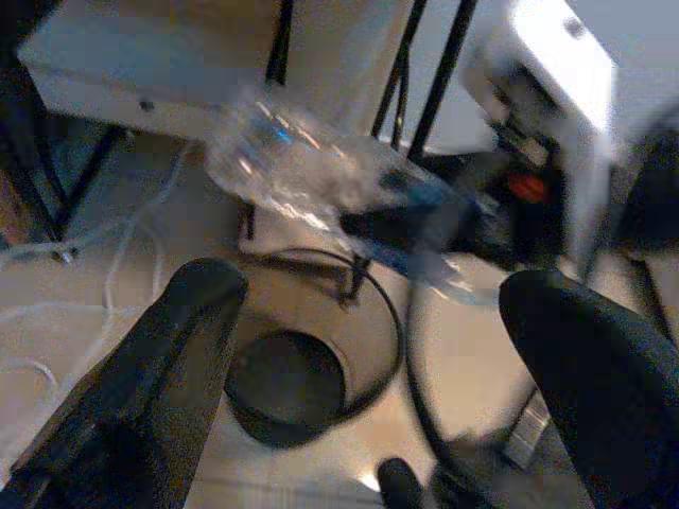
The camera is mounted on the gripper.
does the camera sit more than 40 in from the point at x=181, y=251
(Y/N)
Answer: N
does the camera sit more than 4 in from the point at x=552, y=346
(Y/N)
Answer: N
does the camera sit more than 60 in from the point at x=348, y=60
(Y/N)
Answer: N
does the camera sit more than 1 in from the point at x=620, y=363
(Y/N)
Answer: Y
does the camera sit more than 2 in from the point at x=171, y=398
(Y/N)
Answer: Y
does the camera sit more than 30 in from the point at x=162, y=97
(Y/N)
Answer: N
